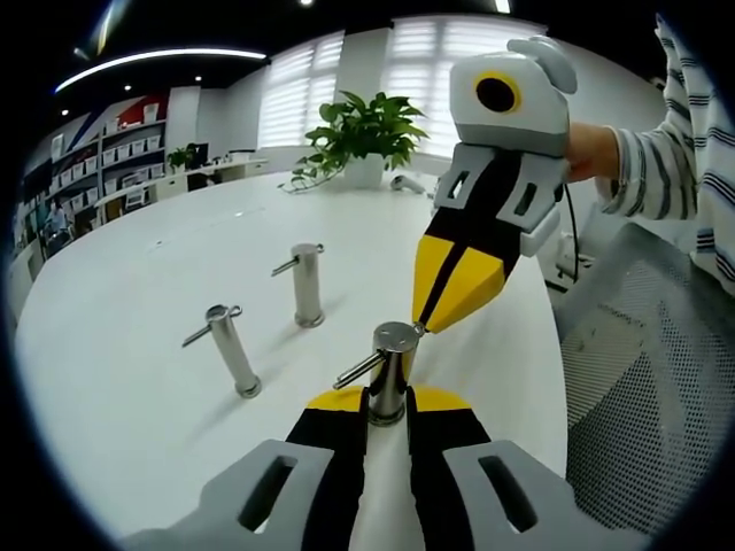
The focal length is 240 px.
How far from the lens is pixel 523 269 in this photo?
35.7 cm

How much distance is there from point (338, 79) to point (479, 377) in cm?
332.7

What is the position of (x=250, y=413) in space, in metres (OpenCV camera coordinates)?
(-0.080, 0.080, 0.114)

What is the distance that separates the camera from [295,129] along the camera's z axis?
9.290 ft

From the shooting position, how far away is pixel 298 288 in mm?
177

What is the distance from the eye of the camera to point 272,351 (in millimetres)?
161

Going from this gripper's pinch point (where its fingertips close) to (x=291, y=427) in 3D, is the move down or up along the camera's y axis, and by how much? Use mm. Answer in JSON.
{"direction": "down", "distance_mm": 26}

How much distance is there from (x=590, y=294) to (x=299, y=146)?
3.586 meters

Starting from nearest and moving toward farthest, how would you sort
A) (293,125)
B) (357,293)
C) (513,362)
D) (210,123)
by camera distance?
(513,362), (357,293), (293,125), (210,123)

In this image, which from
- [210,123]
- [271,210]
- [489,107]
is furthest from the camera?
[210,123]

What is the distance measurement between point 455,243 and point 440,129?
8.078 ft

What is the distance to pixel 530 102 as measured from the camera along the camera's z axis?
0.283 feet

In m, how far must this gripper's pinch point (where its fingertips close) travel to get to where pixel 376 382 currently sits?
0.013

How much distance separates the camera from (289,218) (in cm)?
43.2

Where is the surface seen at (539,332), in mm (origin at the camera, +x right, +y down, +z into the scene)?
(163, 54, 215)

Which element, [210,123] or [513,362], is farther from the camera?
[210,123]

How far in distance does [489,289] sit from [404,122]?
744mm

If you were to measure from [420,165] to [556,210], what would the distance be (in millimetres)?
2399

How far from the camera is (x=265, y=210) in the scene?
0.475 metres

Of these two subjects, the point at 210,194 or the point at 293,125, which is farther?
the point at 293,125

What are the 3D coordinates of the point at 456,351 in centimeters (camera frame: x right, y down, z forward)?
(5.8, 5.7, 18.5)

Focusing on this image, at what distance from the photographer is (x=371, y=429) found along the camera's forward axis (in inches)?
4.77

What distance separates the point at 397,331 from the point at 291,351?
98 millimetres

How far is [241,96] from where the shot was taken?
3018mm

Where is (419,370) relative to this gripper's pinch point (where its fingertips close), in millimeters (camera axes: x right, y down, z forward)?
(22, 6, 50)

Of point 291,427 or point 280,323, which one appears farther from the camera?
point 280,323

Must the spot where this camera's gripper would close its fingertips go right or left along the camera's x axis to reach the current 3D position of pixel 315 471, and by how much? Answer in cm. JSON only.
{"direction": "left", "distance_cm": 2.1}
